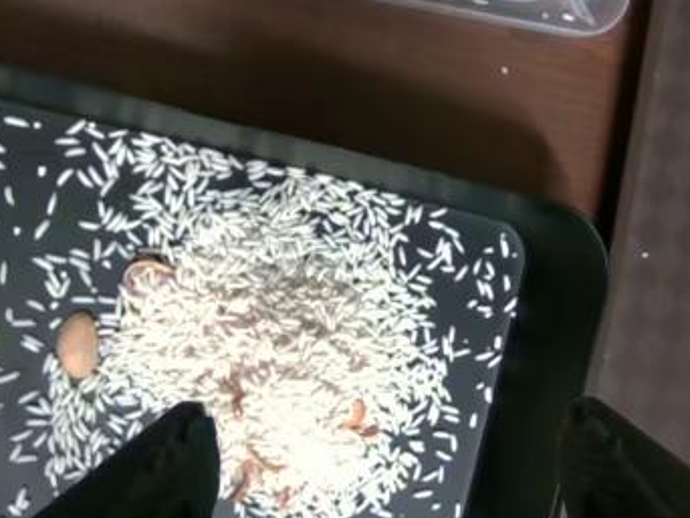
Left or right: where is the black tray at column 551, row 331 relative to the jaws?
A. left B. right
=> B. right
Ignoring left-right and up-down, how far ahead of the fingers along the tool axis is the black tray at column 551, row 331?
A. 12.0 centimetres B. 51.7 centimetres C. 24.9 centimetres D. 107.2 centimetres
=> A. 12.0 centimetres
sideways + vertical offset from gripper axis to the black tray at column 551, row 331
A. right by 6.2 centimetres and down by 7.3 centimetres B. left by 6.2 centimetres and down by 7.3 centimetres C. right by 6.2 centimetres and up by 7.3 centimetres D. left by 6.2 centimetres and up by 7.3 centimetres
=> A. right by 6.2 centimetres and down by 7.3 centimetres
